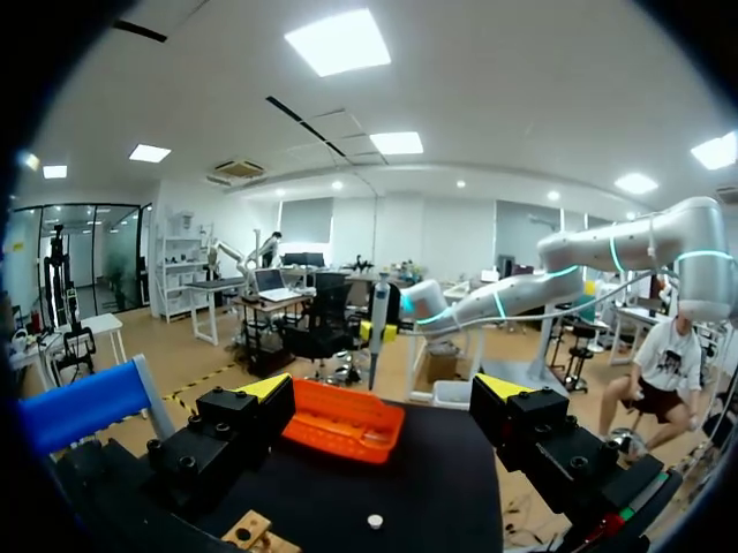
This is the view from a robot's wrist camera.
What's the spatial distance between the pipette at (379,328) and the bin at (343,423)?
About 0.307 m
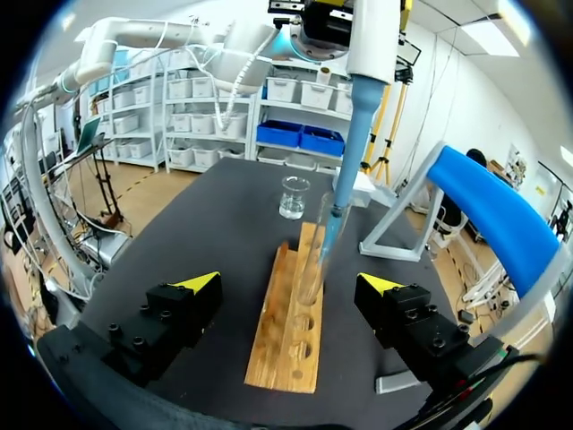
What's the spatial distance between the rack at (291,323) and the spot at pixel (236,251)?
About 0.207 m
